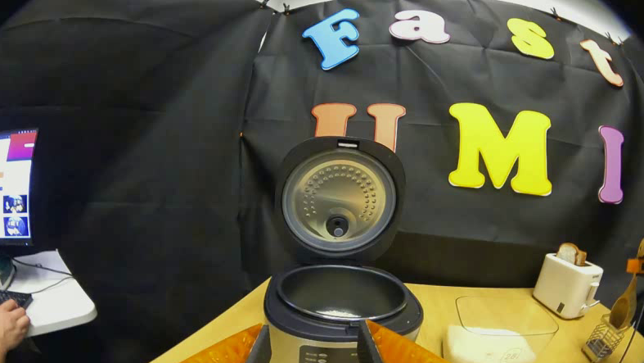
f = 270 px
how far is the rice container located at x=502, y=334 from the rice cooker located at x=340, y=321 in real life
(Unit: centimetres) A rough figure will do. About 38 cm.
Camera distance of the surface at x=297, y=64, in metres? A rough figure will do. 0.97 m or so.
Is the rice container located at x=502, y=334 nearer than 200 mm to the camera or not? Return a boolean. False
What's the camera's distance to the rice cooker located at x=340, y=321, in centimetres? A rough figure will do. About 25 cm.
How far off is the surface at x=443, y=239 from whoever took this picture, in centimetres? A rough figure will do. Roughly 69 cm.
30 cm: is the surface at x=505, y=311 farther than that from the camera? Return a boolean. True
